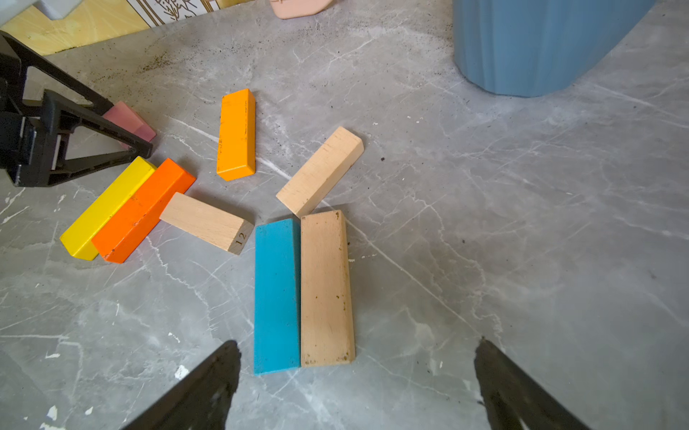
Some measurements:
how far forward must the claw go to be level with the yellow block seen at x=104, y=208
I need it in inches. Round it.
5 in

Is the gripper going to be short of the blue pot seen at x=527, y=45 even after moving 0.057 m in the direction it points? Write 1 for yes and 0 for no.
1

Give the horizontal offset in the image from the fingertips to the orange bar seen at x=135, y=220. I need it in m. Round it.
Left: 0.18 m

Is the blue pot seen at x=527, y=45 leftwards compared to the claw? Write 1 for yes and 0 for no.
0

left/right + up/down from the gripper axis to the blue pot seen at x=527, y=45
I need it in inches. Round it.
Right: 4 in, up: 4 in

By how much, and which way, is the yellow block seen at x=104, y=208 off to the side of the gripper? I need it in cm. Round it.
Left: 22 cm

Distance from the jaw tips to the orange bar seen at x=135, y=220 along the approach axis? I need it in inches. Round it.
5 in

